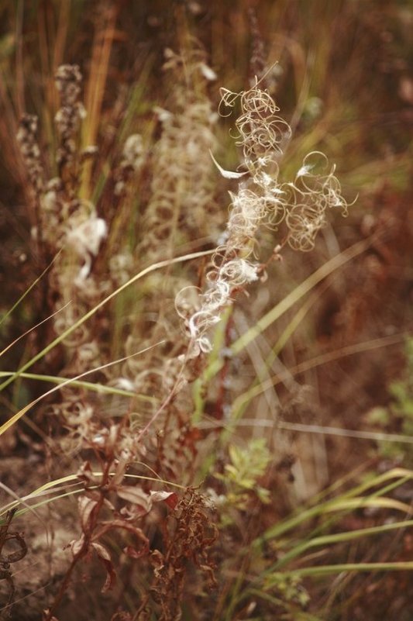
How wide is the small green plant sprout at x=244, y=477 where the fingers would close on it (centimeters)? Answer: 4.4
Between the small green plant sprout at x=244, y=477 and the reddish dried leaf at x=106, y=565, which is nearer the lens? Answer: reddish dried leaf
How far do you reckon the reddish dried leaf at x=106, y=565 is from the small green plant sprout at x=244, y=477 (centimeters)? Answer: 15.6
